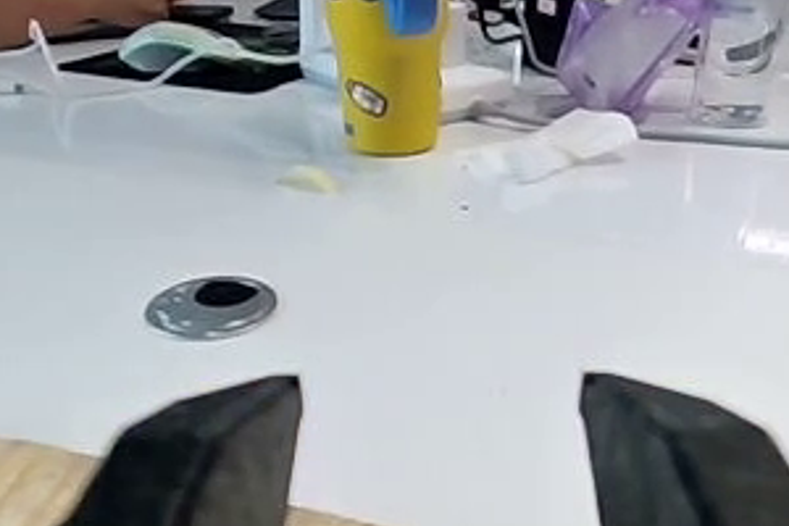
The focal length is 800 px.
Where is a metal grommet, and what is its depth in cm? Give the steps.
Location: (203, 309)
Edges: (148, 309), (274, 309)
Size in the image = 274 − 148 = 126 px
Actual size ≈ 5.8 cm
Depth = focal length × actual size / size in the image = 800 × 5.8 / 126 = 36.8 cm
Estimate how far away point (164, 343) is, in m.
0.34
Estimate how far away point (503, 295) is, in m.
0.38
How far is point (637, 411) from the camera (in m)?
0.08
